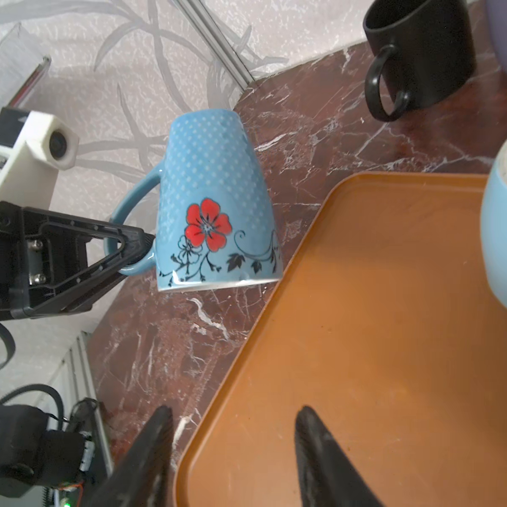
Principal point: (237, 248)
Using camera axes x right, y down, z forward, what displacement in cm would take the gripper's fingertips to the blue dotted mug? (-0.8, -8.1, 6.6)
